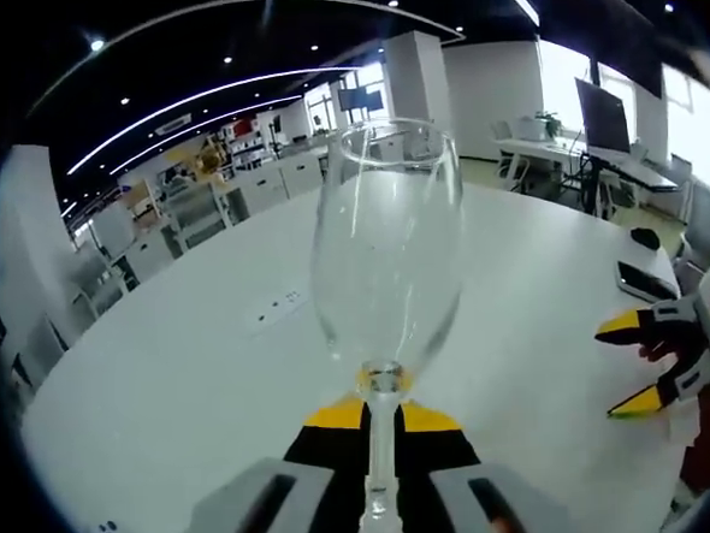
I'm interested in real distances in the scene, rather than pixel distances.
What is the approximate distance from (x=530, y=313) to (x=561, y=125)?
11.159ft

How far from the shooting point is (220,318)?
39.8cm

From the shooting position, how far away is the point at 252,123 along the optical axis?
525.4 centimetres

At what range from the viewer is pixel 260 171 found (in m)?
2.23

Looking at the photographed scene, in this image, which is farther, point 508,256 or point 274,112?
point 274,112

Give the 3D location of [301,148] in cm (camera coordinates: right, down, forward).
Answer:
(-89.8, -192.5, 376.5)

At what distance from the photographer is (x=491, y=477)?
4.1 centimetres

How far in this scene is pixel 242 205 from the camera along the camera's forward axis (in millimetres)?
2045

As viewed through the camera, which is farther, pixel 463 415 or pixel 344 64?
pixel 344 64

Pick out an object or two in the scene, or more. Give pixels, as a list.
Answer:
- stemmed glass (385, 244)

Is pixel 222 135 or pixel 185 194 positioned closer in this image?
pixel 185 194

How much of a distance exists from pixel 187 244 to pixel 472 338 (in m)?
2.14

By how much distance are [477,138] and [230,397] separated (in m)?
5.34

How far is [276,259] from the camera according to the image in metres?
0.54

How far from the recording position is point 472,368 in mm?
230

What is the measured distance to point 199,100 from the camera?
3.56m

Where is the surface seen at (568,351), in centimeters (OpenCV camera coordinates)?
(24.3, 9.5, 20.1)

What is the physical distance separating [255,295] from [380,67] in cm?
545.0
